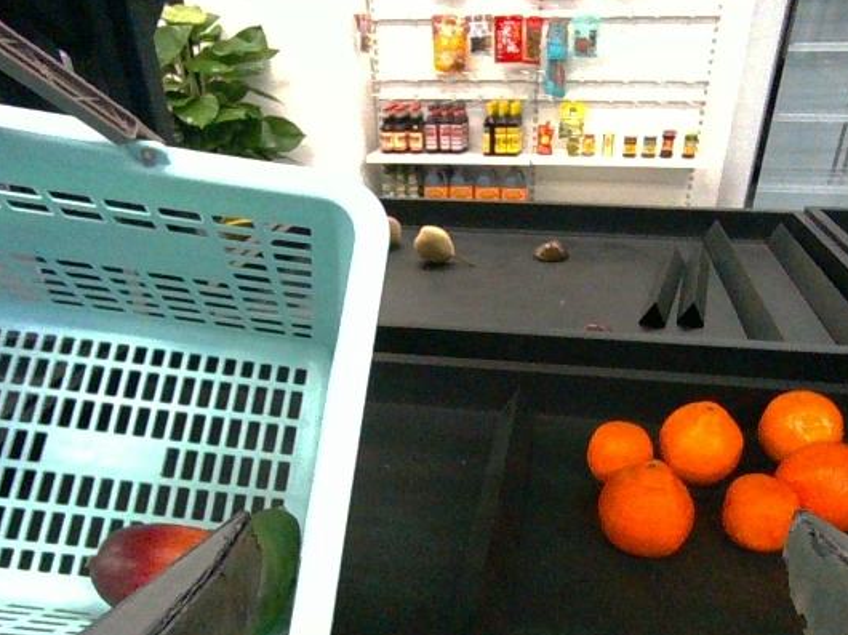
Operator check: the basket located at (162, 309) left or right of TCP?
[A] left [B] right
A
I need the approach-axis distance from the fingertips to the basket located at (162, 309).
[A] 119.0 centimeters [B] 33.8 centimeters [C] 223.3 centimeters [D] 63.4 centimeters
B
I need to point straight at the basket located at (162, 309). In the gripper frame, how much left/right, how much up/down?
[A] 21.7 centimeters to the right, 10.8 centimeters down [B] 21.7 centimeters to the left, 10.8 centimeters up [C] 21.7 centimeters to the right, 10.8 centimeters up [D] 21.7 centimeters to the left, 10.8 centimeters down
D
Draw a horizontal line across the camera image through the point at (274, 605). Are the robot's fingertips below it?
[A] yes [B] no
B
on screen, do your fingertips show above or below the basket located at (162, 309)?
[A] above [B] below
B
